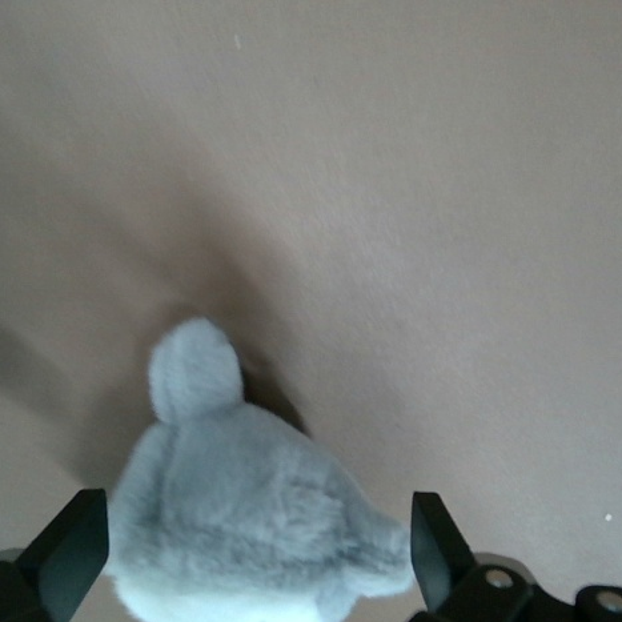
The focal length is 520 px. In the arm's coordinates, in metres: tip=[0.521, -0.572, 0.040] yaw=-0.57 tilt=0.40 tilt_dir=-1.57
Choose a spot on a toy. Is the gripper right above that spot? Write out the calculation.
Toy: pixel (249, 521)
Going straight down, the gripper lands at: (259, 520)
Offset right in the image ≈ -0.004 m
Offset up in the image ≈ 0.013 m
Image right, in the arm's axes = (cos(yaw), sin(yaw)) = (cos(-0.57), sin(-0.57)) = (0.842, -0.540)
Image up, in the arm's axes = (-sin(yaw), cos(yaw)) = (0.540, 0.842)
Move = offset right × image right + offset up × image up = -0.004 × (0.842, -0.540) + 0.013 × (0.540, 0.842) = (0.004, 0.013) m
Target = tip + move = (0.521, -0.572) + (0.004, 0.013) = (0.525, -0.559) m
Distance to move = √(0.004² + 0.013²) = 0.014 m
Lined up (within 0.02 m)? 0.014 < 0.02, so yes
